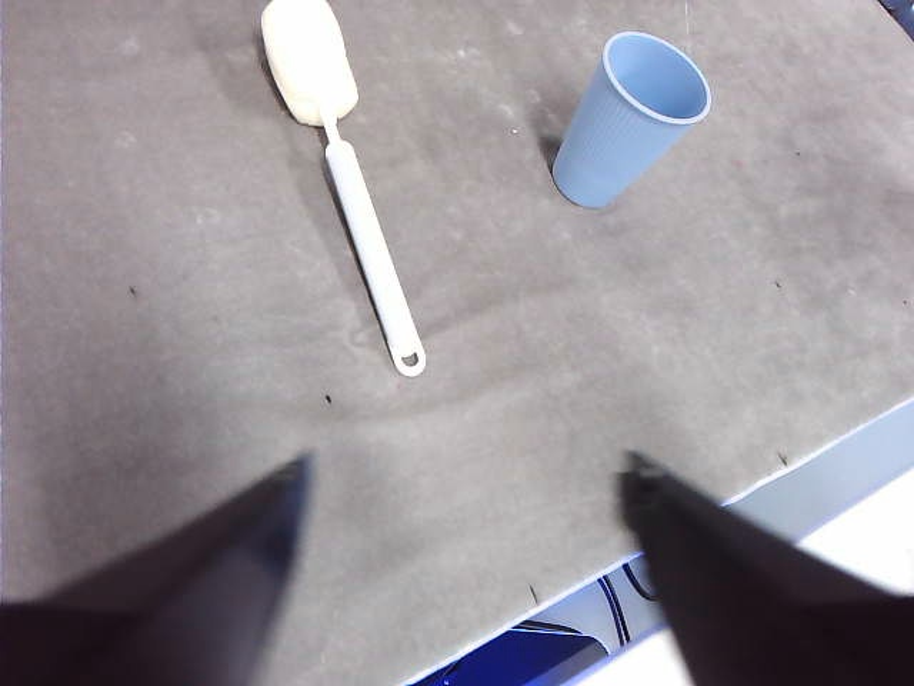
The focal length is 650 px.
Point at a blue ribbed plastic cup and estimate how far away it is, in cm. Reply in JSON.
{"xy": [636, 107], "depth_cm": 41.4}
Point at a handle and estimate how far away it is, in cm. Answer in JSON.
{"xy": [386, 289], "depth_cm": 39.6}
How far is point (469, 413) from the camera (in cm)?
39.4
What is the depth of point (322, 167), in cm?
44.5
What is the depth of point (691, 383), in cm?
46.4
